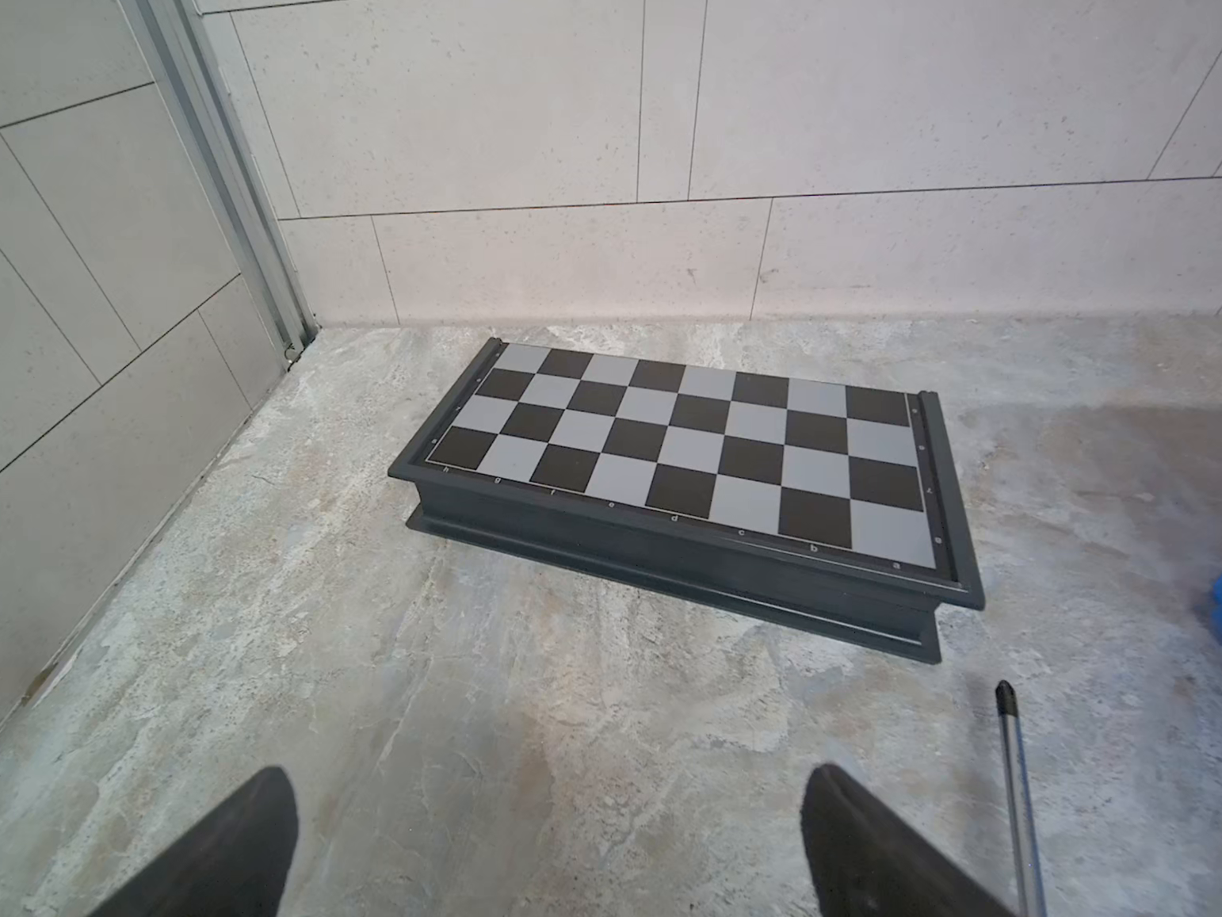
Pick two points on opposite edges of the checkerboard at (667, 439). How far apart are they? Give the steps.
Physical size ≈ 22.4 cm
Edges: (462, 403), (933, 487)
Size in pixels = √((933 − 462)² + (487 − 403)²) = 478 px
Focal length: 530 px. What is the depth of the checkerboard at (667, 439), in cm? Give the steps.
Distance = focal length × physical size ÷ size in pixels = 530 × 22.4 ÷ 478 = 24.8 cm
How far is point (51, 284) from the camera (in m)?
0.294
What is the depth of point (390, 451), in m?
0.330
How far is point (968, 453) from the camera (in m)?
0.283
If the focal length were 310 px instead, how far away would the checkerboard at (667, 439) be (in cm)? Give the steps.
Distance = focal length × physical size ÷ size in pixels = 310 × 22.4 ÷ 478 = 14.5 cm
